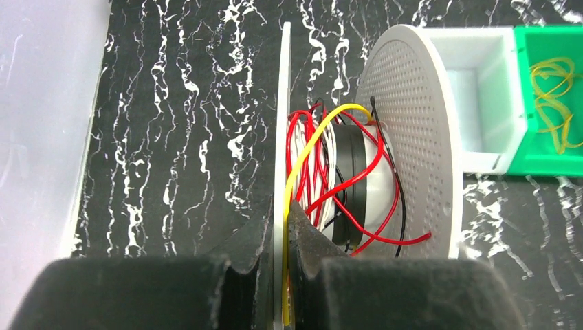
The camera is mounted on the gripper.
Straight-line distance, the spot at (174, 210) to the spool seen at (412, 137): 390 mm.
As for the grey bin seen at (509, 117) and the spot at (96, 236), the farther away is the spot at (96, 236).
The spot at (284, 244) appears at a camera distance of 104 mm.
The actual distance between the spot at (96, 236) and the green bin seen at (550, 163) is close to 631 mm.
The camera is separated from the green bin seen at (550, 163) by 358 mm.
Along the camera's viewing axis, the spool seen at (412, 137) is 140 mm out.
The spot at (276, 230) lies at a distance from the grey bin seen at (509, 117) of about 379 mm.
